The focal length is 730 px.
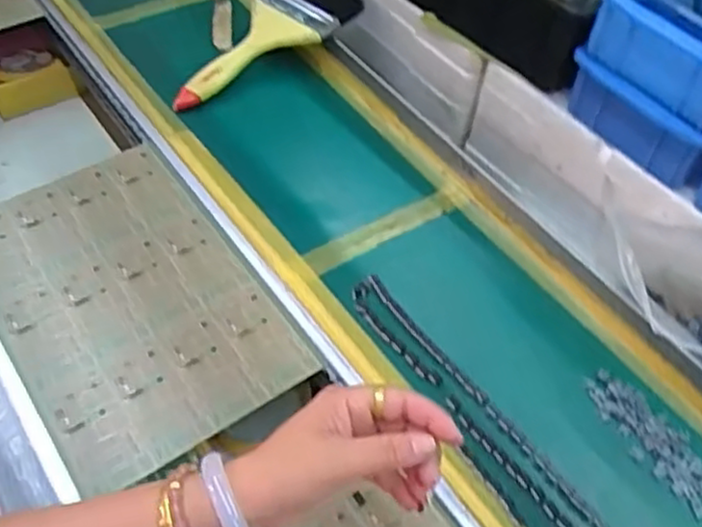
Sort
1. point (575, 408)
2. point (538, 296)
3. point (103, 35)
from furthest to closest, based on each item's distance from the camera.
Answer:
1. point (103, 35)
2. point (538, 296)
3. point (575, 408)

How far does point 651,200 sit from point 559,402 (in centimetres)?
18.5

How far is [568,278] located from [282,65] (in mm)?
358

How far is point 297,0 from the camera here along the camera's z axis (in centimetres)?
75.7

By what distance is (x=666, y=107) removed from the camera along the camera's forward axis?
21.17 inches

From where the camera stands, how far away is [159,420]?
1.727 feet

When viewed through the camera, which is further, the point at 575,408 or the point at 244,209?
the point at 244,209

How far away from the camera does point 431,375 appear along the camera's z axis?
1.758ft

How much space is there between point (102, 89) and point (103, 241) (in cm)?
21.6

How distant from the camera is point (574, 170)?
0.639 meters

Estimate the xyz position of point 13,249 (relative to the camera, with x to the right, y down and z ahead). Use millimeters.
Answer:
(-281, -12, 618)

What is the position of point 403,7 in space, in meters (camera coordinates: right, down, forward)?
(0.053, -0.258, 0.732)

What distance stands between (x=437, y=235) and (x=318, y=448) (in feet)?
0.924

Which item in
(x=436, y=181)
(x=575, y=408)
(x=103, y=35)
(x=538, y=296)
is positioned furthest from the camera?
(x=103, y=35)

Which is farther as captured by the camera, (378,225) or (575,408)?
(378,225)

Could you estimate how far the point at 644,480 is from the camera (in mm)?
503

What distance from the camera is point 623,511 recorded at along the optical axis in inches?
19.08

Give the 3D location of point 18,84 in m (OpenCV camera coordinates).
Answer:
(-0.391, -0.211, 0.869)

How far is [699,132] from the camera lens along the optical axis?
1.719 ft

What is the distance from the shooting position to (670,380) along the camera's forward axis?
1.796 feet

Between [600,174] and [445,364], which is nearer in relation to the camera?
[445,364]

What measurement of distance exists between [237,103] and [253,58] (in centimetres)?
5.3
